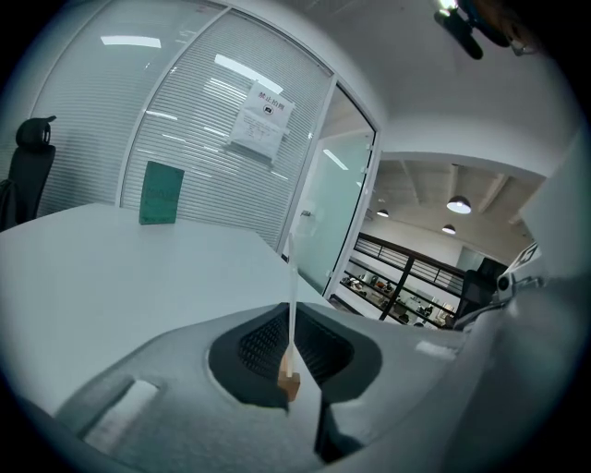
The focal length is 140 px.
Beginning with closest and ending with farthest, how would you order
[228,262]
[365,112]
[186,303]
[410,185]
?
1. [186,303]
2. [228,262]
3. [365,112]
4. [410,185]

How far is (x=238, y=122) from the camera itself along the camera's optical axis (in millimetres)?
674

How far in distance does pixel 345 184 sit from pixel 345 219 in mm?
488

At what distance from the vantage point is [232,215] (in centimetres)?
84.4

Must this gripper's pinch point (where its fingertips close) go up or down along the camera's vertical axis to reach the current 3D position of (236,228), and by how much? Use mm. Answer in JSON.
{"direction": "up", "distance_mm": 89}

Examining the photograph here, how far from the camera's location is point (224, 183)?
76.4 centimetres

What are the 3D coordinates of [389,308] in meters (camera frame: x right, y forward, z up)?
(1.079, 1.289, -0.835)

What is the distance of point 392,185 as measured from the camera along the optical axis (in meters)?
4.272

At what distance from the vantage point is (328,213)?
195.3 centimetres

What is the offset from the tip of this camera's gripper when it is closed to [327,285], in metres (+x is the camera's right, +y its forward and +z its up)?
(0.459, 1.728, -0.648)

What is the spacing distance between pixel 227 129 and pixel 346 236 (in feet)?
5.347

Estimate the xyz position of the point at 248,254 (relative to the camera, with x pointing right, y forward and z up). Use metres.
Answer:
(-0.169, 0.512, -0.077)

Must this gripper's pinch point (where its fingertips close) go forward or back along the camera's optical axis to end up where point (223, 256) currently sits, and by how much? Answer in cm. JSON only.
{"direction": "forward", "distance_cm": 32.3}

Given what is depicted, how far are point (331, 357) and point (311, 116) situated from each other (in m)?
1.329

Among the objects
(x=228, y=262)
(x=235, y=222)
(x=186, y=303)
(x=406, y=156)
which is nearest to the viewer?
(x=186, y=303)

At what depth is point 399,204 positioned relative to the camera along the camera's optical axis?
15.079 ft

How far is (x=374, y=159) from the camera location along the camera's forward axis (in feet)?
4.946

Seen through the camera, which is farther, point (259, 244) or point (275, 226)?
point (275, 226)

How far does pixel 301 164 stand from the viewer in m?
1.002

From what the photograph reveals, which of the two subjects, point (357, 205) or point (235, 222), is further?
point (357, 205)

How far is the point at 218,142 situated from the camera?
2.190 ft

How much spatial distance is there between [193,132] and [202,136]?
0.190 feet

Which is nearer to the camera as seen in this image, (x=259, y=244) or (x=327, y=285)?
(x=259, y=244)

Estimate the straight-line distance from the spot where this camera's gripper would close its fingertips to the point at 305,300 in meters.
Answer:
0.250

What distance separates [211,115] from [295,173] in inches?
26.68

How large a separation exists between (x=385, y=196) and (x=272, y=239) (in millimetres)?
5546

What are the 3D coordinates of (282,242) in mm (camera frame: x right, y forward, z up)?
(-91, 1105, -65)
